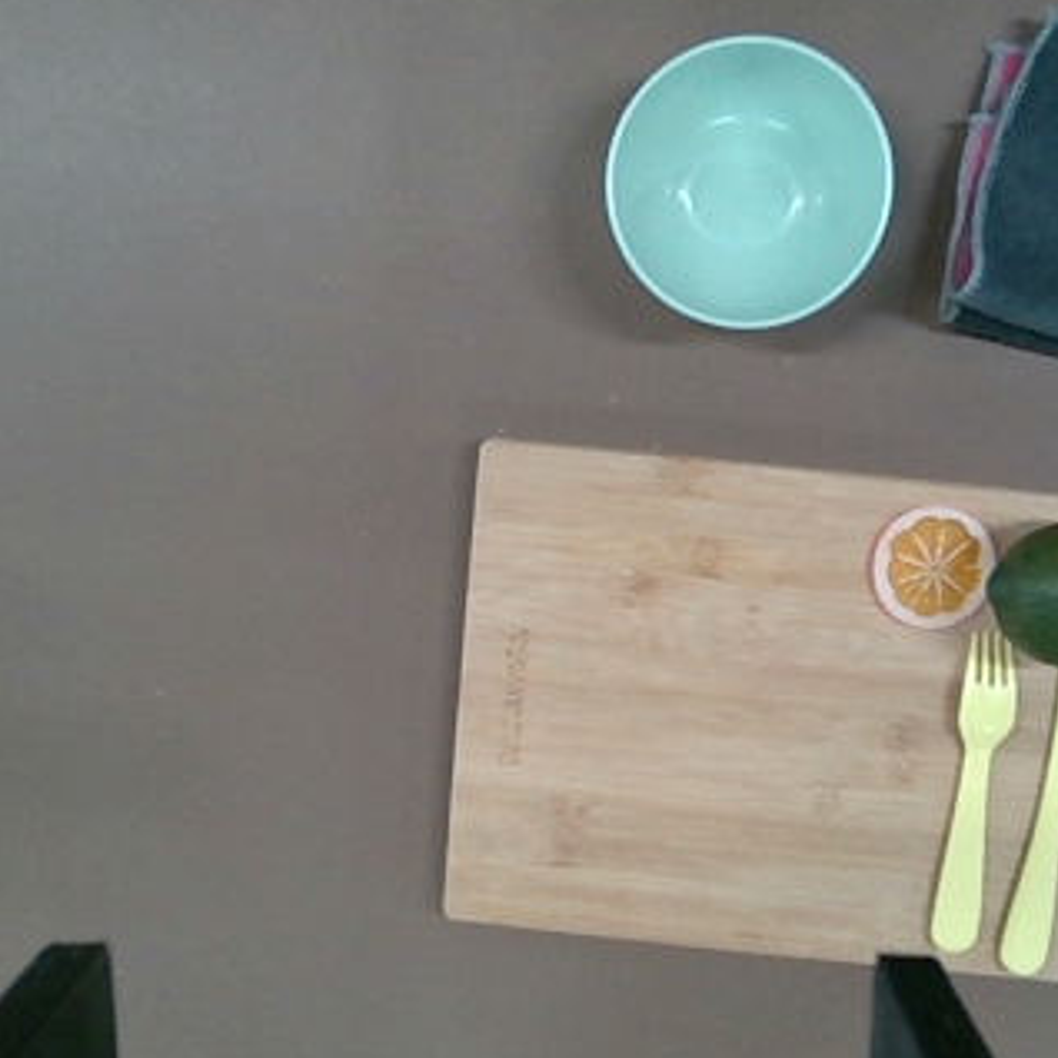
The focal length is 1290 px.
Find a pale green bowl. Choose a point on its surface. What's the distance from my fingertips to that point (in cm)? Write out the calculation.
Where the fingertips would meet: pixel (505, 983), depth ≈ 16.4 cm
Pale green bowl: pixel (750, 168), depth ≈ 57.6 cm
Forward = object depth - fingertip depth = 57.6 - 16.4 = 41.2 cm
Right of the fingertips ≈ 8.2 cm
Down from the fingertips ≈ -21.5 cm
Distance = sqrt(forward^2 + right^2 + down^2) = sqrt(41.2^2 + 8.2^2 + (-21.5)^2) = 47.2 cm
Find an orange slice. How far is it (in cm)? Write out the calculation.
Location: (933, 560)
Opposite edges: (933, 507), (933, 627)
Apparent size = 627 - 507 = 120 px
Physical size ≈ 5.6 cm
Distance from the camera = focal length * physical size / apparent size = 1290 * 5.6 / 120 = 60.2 cm
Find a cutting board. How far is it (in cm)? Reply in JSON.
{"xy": [703, 740], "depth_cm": 61.6}
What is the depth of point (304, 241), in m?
0.604
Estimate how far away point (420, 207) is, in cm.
59.9
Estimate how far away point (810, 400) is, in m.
0.604
